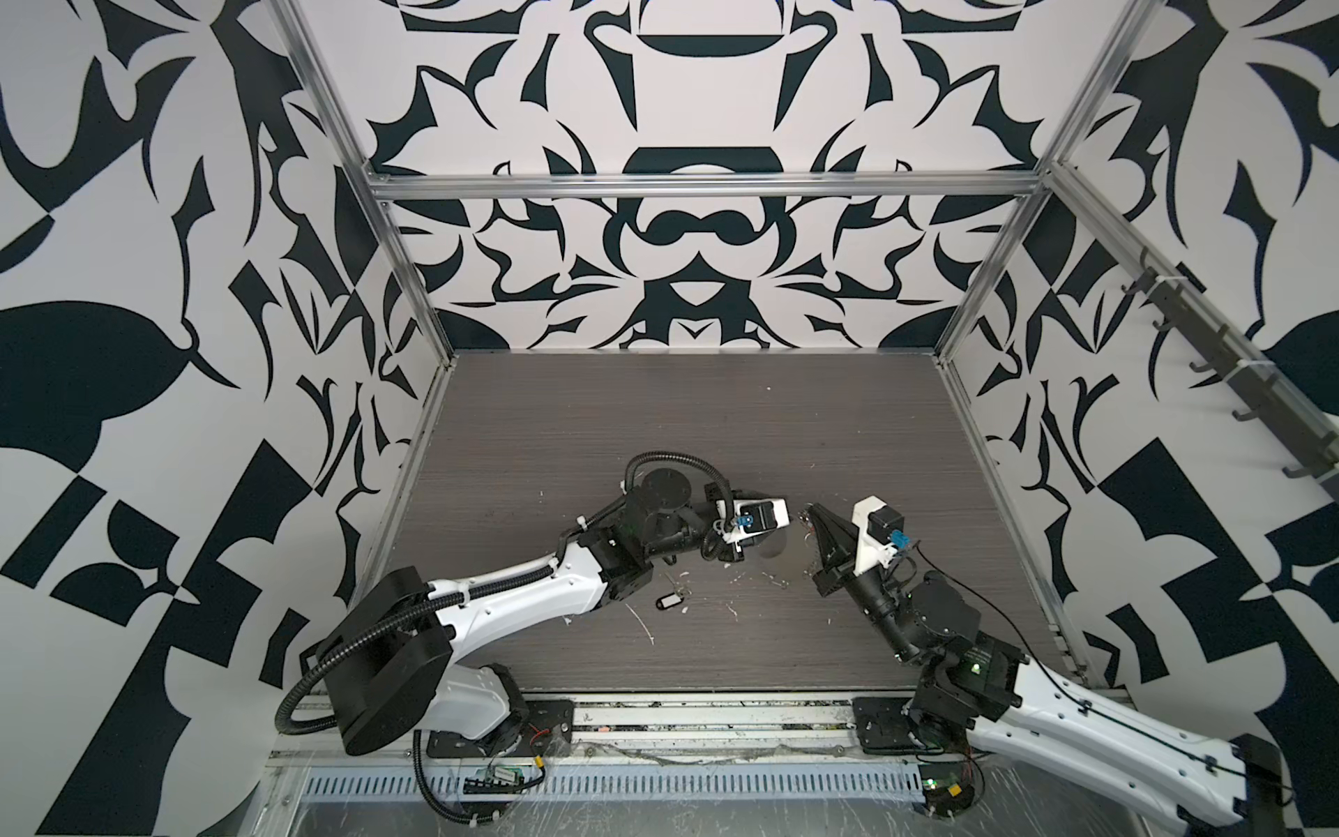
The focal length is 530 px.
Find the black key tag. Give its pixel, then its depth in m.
(664, 602), 0.870 m
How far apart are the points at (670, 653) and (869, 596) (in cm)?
35.2
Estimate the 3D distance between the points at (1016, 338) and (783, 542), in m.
0.68
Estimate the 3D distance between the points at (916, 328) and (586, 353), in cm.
78.2
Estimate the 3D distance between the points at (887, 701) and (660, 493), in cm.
51.1
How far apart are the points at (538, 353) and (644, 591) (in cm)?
64.4
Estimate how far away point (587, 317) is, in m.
1.21
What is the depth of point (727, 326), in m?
1.25
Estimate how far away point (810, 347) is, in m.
1.29
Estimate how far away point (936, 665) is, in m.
0.58
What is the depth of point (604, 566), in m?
0.58
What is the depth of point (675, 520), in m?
0.59
